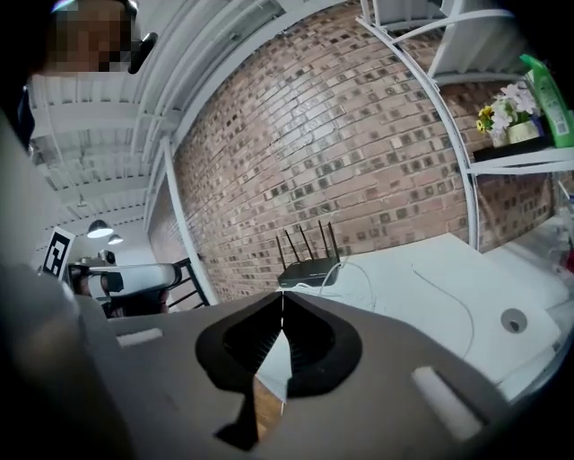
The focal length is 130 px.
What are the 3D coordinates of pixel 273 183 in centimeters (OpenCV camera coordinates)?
(-7.2, -24.3, 76.4)

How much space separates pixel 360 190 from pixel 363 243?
247 millimetres

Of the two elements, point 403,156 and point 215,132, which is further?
point 215,132

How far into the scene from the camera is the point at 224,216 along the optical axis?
41.66 inches

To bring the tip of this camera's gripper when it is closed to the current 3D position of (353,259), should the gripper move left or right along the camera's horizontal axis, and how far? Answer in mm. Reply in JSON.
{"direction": "right", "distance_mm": 325}

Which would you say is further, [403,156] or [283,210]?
[283,210]

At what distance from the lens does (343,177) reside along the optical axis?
57.6 centimetres

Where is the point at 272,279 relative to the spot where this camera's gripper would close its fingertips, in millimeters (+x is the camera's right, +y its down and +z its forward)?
(-97, 345, 841)

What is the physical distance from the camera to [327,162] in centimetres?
59.4

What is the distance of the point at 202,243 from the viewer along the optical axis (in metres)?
1.379

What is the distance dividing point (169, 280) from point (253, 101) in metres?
1.049

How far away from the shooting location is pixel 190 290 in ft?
4.342

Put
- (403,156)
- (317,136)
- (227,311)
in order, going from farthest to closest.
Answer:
(317,136) > (403,156) > (227,311)

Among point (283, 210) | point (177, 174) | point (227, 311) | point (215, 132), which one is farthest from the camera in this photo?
point (177, 174)

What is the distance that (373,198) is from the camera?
533mm

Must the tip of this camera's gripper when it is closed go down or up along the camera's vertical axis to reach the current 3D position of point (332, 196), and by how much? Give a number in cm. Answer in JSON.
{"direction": "up", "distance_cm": 19.4}

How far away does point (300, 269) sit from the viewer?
1.971 feet

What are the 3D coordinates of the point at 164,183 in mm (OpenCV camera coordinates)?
(-2029, -696, 1746)

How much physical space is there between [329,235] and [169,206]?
242.8cm

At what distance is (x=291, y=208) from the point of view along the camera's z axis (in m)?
0.746

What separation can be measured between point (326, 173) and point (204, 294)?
69.19 inches

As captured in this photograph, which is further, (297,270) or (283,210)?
(283,210)

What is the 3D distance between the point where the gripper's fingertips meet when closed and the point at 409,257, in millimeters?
563

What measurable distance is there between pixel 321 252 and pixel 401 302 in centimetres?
47.7

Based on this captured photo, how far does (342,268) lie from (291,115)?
2.654 feet

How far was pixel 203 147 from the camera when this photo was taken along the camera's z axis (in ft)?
3.353

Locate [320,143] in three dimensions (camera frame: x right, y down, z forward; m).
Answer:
(0.166, -0.398, 0.585)
